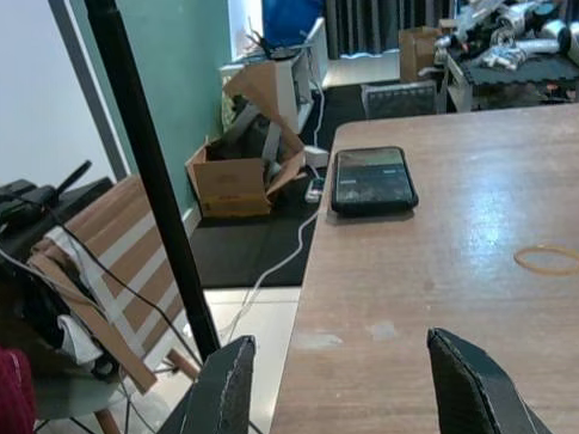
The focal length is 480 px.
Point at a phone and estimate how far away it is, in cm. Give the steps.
Position in the image: (371, 184)
Edge pixels: (333, 181), (411, 181)
Size in pixels = 411 - 333 = 78 px
Actual size ~ 7.5 cm
Depth = focal length * actual size / size in pixels = 480 * 7.5 / 78 = 46.2 cm
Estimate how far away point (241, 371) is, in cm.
9.6
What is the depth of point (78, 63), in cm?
121.0
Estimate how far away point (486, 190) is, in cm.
45.4
